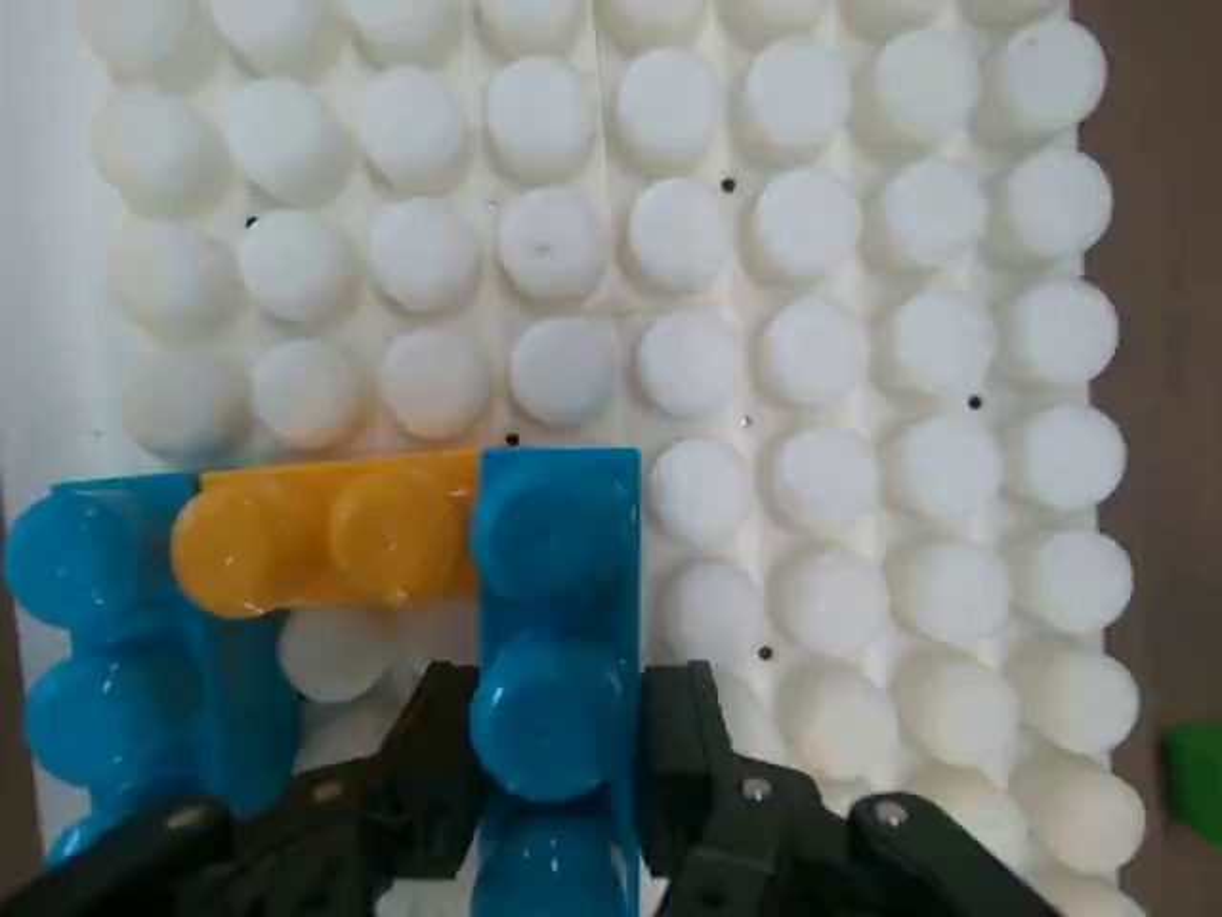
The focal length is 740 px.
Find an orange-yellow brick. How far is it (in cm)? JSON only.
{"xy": [329, 533], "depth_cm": 14.1}
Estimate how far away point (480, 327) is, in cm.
18.7
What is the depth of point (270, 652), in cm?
17.8
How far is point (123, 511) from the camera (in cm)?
14.5
